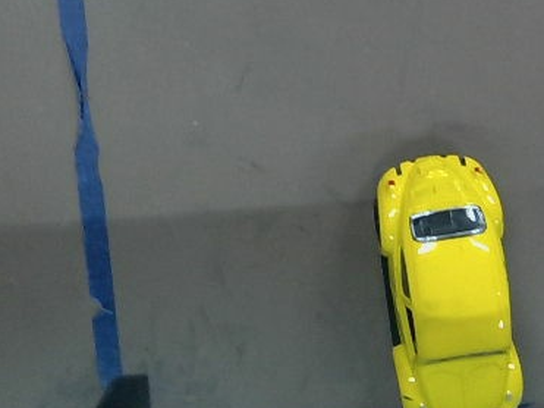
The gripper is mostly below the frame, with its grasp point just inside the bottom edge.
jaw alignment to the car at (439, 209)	right 3.7 cm, up 2.7 cm
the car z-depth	24.6 cm
